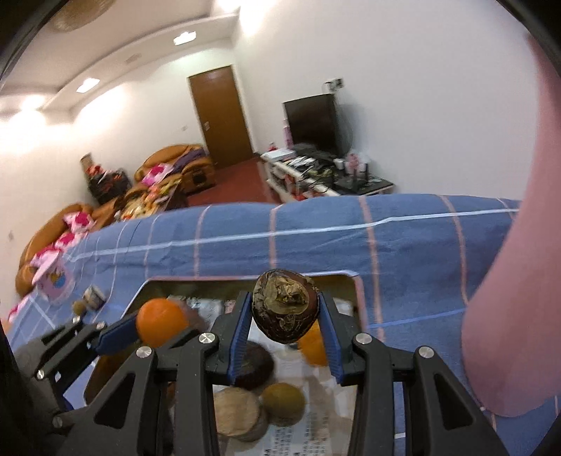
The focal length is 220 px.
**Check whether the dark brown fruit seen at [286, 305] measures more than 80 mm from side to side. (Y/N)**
N.

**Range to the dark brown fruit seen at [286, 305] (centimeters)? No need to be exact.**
10 cm.

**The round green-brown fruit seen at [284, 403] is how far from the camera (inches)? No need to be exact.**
4 in.

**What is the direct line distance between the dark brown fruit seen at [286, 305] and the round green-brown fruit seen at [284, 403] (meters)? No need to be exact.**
0.06 m.

